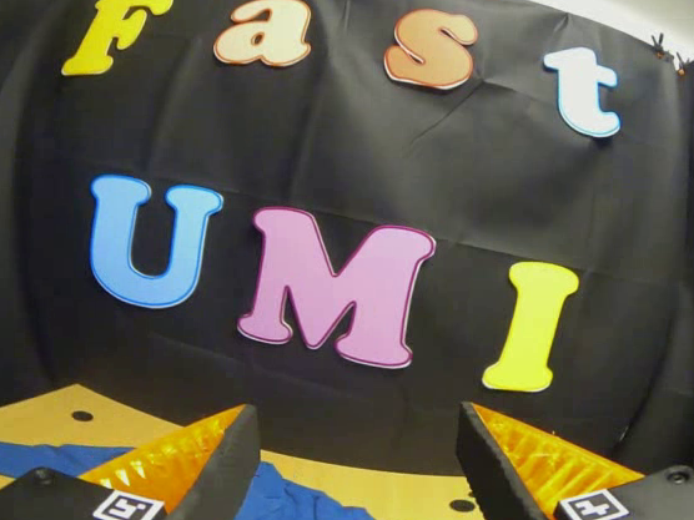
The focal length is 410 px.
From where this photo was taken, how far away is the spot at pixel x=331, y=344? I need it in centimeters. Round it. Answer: Roughly 80 cm from the viewpoint.
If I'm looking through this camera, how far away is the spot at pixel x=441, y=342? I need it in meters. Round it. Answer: About 0.78 m.
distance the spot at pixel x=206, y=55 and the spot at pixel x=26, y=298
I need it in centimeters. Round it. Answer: My estimate is 89 cm.
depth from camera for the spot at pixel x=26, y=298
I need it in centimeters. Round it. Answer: I'd estimate 85 cm.
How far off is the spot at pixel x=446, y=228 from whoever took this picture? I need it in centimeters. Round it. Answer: About 79 cm.
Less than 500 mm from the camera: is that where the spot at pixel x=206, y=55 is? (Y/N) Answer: N
